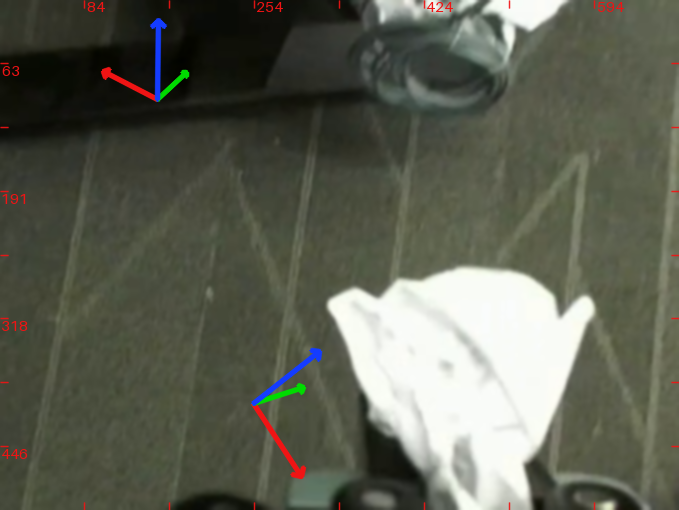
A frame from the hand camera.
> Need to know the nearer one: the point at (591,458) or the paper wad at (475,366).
paper wad at (475,366)
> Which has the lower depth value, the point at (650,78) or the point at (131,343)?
point at (131,343)
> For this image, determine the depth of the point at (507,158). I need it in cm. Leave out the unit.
116.5
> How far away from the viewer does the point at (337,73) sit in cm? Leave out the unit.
105.6
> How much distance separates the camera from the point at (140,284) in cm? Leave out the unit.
102.4
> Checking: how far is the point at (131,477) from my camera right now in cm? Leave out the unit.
98.0
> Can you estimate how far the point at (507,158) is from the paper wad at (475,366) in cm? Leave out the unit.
102.4
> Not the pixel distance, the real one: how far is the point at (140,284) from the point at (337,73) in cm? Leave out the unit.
29.6
